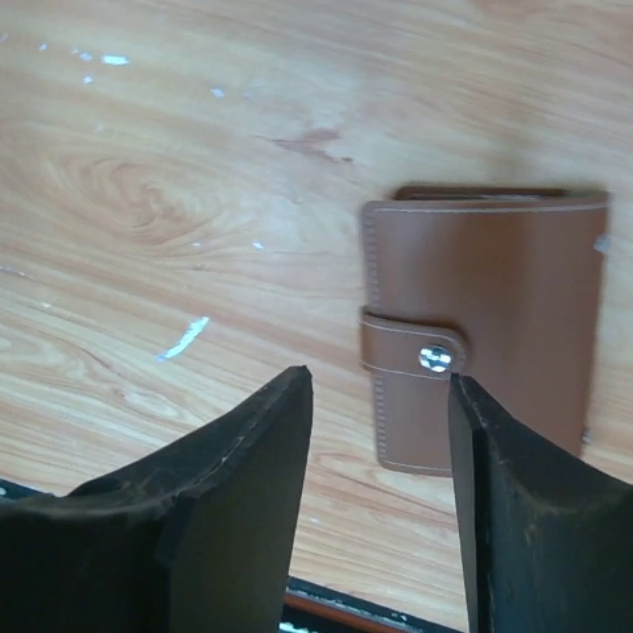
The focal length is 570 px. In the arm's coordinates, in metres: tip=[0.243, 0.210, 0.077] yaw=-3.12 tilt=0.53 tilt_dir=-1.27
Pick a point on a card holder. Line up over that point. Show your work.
Card holder: at (482, 256)
Going straight down, the gripper lands at: (411, 305)
Gap right in the image ~ 0.024 m
Gap up in the image ~ 0.019 m
Image right, in the arm's axes = (cos(yaw), sin(yaw)) = (cos(-3.12), sin(-3.12)) = (-1.000, -0.022)
Image up, in the arm's axes = (-sin(yaw), cos(yaw)) = (0.022, -1.000)
Move = gap right * image right + gap up * image up = 0.024 * (-1.000, -0.022) + 0.019 * (0.022, -1.000) = (-0.024, -0.020) m
Target = tip + move = (0.243, 0.210) + (-0.024, -0.020) = (0.219, 0.190) m
Length of the move = sqrt((-0.024)**2 + (-0.020)**2) = 0.031 m
Lined up before moving (within 0.02 m)? 0.031 >= 0.02, so no
